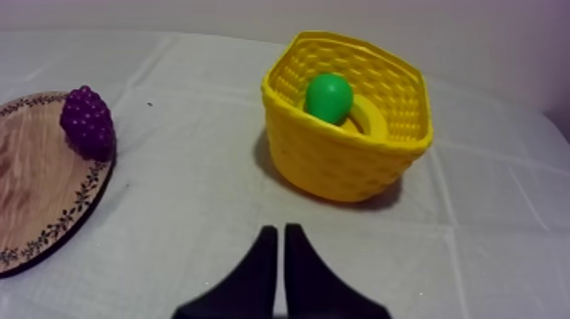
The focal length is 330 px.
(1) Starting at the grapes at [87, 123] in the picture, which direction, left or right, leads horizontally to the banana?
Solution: right
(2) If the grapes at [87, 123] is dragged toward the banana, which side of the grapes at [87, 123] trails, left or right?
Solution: left
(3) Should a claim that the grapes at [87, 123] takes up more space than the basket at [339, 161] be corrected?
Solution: yes
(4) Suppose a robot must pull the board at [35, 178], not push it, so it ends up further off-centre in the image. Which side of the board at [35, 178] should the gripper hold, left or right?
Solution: left
